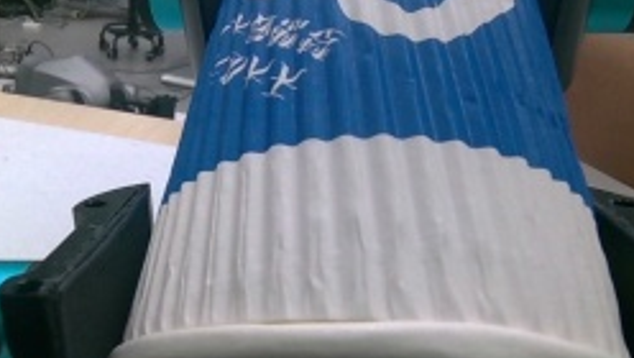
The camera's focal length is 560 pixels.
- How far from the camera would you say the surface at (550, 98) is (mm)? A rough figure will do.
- Approximately 78 millimeters.
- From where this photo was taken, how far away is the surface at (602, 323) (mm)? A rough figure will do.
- Approximately 63 millimeters.
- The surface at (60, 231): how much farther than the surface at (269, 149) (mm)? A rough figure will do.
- Approximately 277 millimeters.
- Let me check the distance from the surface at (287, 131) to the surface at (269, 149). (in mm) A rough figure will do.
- Approximately 3 millimeters.
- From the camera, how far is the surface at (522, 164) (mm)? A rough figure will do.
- Approximately 67 millimeters.
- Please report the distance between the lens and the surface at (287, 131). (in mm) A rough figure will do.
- Approximately 69 millimeters.
